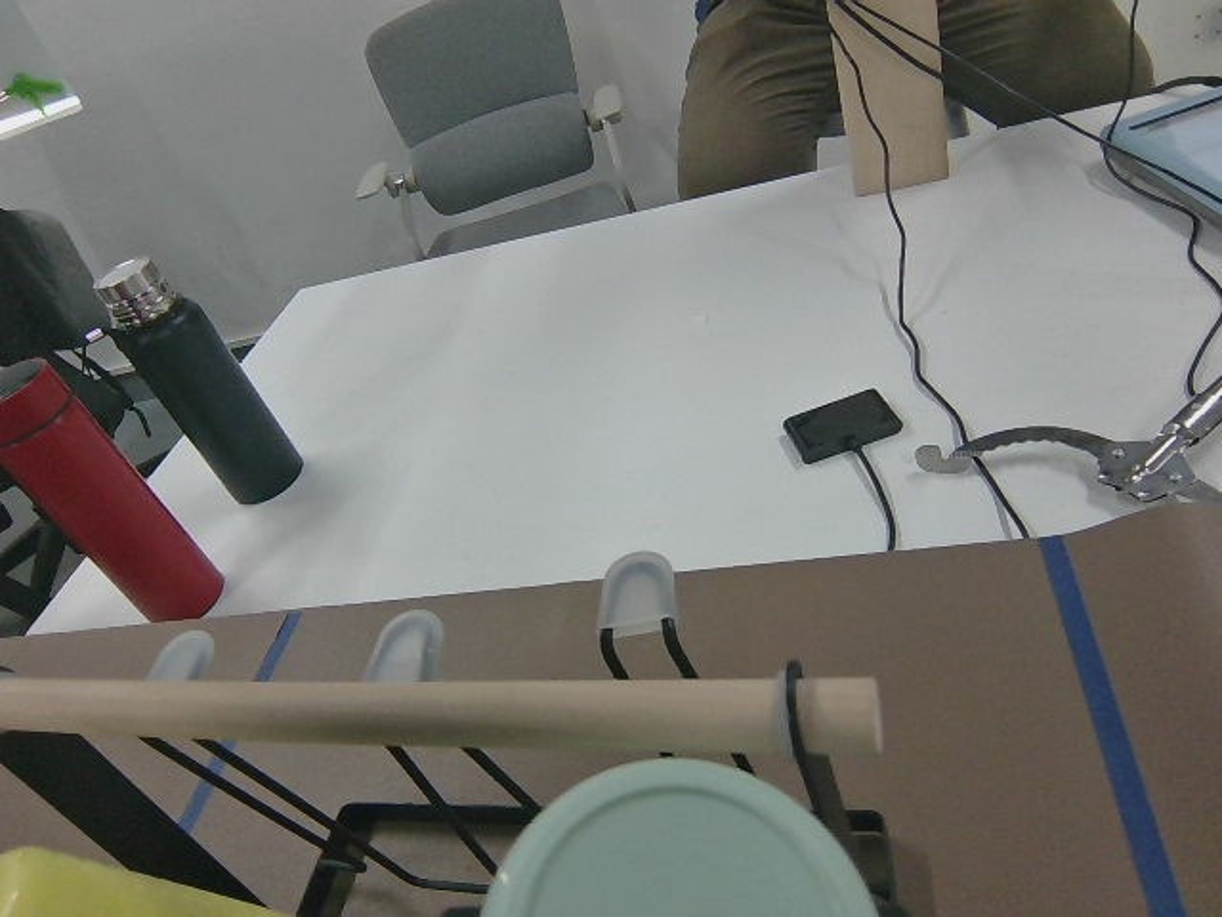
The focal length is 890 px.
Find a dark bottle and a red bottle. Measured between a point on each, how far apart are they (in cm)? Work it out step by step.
Dark bottle: at (163, 333), depth ≈ 71.2 cm
Red bottle: at (58, 453), depth ≈ 60.6 cm
Gap across the image ≈ 10.0 cm
Depth gap = 71.2 - 60.6 = 10.6 cm
Distance = sqrt(gap across the image^2 + depth gap^2) = sqrt(10.0^2 + 10.6^2) = 14.6 cm
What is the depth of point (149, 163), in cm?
244.1
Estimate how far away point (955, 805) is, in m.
0.32
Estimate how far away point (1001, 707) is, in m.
0.34
